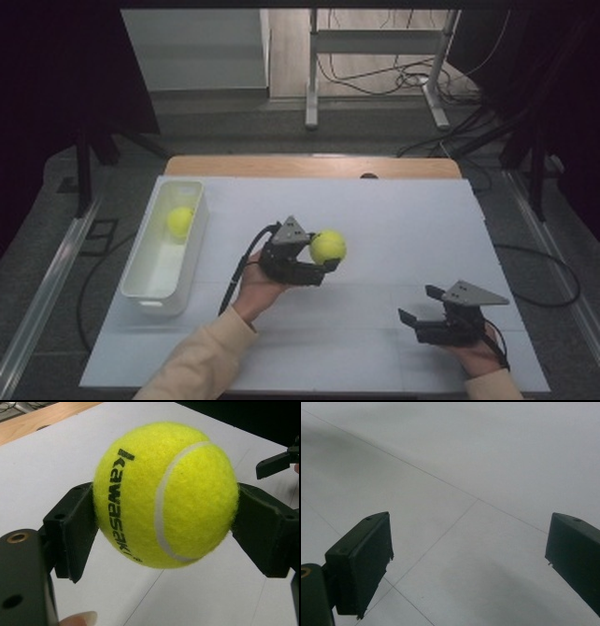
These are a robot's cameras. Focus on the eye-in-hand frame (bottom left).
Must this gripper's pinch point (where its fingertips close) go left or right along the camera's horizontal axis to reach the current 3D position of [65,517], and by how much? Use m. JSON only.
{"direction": "left", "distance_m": 0.035}

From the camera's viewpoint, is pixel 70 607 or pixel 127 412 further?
pixel 127 412

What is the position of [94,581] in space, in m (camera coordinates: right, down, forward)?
(-0.052, 0.064, 0.192)

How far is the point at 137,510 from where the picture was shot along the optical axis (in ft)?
0.218

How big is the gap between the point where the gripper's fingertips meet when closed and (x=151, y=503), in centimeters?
4.3

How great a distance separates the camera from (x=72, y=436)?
33.9cm

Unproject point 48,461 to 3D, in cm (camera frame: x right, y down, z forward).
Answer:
(-14.7, -7.7, 29.3)

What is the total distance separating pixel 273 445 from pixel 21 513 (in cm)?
43.8

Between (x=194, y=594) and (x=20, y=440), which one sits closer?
(x=194, y=594)

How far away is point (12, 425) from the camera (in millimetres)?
378

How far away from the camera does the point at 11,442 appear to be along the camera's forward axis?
0.312m

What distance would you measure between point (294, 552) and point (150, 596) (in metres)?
0.143

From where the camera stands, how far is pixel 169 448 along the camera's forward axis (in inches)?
2.61

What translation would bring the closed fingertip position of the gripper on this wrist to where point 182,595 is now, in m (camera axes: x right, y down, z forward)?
(0.027, 0.083, 0.086)

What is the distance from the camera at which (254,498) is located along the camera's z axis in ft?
0.273

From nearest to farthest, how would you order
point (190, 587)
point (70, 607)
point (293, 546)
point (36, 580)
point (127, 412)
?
point (36, 580) < point (293, 546) < point (70, 607) < point (190, 587) < point (127, 412)

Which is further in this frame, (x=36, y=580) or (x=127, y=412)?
(x=127, y=412)

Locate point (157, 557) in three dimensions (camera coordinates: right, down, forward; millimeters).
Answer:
(3, 16, 74)

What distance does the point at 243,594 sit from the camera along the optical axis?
0.201 meters

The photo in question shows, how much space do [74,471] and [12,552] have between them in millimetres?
243

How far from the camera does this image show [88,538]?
8.8cm

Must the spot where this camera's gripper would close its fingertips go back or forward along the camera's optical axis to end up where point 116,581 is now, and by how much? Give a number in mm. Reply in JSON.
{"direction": "forward", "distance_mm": 87}

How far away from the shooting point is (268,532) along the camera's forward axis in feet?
0.250

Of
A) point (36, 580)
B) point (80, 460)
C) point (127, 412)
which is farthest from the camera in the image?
point (127, 412)

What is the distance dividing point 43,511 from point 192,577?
0.604 feet

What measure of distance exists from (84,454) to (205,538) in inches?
11.23

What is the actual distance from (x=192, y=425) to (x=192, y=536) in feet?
1.274
